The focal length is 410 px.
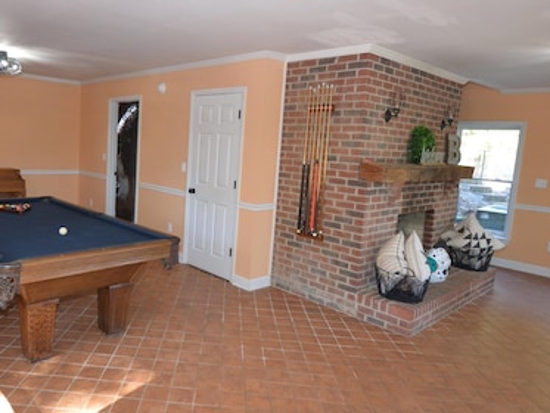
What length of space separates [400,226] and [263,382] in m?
2.63

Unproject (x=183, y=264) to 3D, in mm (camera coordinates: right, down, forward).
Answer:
(-1127, 697, 4896)

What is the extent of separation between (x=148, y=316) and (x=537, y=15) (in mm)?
3507

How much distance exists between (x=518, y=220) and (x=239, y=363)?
16.0ft

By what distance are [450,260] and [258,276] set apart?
207 cm

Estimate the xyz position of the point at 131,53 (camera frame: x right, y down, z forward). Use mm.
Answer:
(-1537, -1634, 4134)

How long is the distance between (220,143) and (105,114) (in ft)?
8.67

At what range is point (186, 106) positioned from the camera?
474 centimetres

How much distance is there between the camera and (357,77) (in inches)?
149

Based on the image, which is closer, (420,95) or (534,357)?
(534,357)

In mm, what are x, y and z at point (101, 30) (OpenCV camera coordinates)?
(-1475, -1492, 3219)

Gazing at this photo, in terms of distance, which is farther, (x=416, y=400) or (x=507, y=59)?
(x=507, y=59)

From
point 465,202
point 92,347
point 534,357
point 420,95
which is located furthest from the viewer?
point 465,202

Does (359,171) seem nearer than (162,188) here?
Yes

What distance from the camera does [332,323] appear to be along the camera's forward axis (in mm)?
3741

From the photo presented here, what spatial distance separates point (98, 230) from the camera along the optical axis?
3.10m

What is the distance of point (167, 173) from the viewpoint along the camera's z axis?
16.6ft

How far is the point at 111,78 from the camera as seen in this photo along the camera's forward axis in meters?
5.78

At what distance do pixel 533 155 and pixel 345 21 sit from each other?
4236mm

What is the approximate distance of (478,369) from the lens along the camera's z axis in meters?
3.27

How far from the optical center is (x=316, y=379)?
2833mm

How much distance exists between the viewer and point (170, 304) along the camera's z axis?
147 inches

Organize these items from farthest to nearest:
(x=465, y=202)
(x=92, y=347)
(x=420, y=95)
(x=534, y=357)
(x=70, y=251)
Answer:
(x=465, y=202) > (x=420, y=95) > (x=534, y=357) > (x=92, y=347) > (x=70, y=251)
